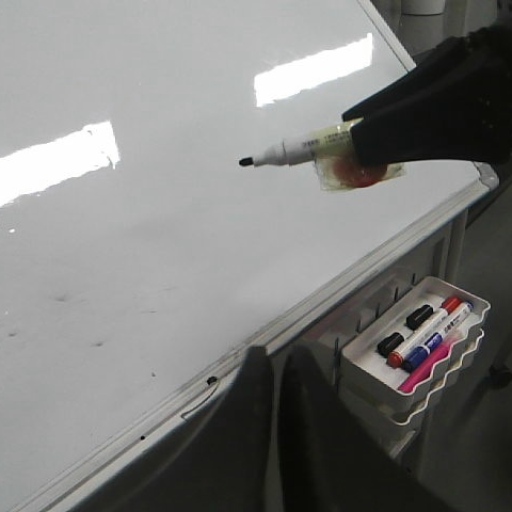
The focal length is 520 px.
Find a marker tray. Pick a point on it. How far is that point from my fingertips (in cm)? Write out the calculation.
Where the fingertips would meet: pixel (276, 384), depth ≈ 11.6 cm
Marker tray: pixel (366, 373), depth ≈ 54.3 cm
Ahead = object depth - fingertip depth = 54.3 - 11.6 = 42.7 cm
Right of the fingertips ≈ 9.1 cm
Down from the fingertips ≈ 11.0 cm
Total distance = √(ahead² + right² + down²) = √(42.7² + 9.1² + 11.0²) = 45.0 cm
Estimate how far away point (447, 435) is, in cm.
137.4
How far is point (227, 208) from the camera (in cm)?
39.4
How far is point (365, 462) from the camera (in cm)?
7.2
